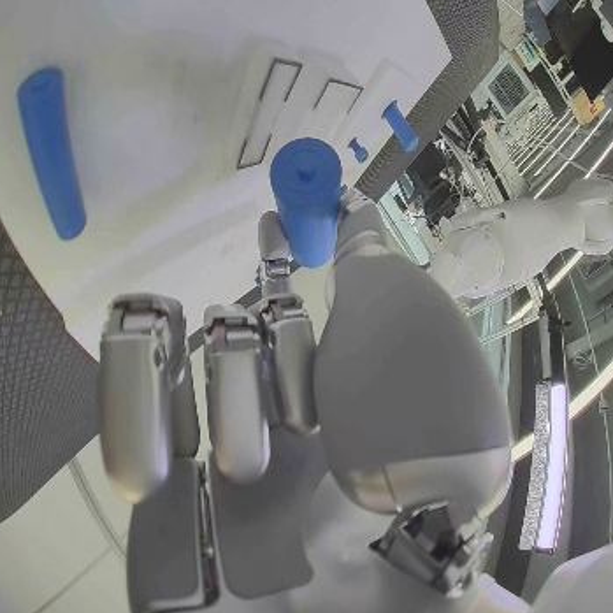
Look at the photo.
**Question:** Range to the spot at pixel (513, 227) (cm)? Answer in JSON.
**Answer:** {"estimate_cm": 26.4}

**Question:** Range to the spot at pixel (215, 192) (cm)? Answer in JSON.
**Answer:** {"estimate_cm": 14.0}

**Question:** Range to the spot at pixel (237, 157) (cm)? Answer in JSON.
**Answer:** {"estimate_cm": 12.5}

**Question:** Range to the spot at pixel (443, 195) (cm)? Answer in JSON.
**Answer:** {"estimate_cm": 149.5}

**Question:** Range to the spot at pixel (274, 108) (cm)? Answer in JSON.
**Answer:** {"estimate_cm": 10.2}

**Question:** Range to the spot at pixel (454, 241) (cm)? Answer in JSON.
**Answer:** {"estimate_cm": 29.8}

